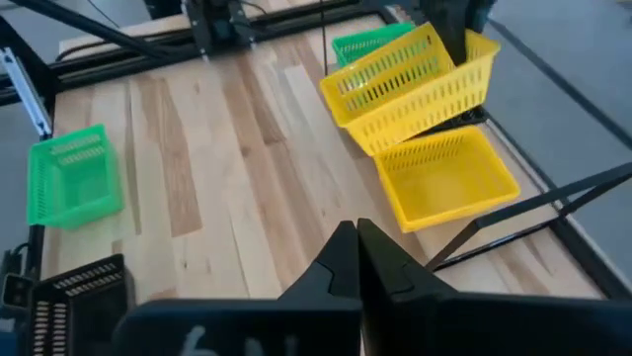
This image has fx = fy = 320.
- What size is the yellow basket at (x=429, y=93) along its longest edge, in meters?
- Probably 0.176 meters.
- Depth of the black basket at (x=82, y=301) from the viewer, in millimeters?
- Close to 436 millimeters.
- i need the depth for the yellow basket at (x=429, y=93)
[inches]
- Somewhere near 11.5 inches.
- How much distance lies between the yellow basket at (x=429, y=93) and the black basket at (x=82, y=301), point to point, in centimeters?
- The distance is about 51.8 centimeters.
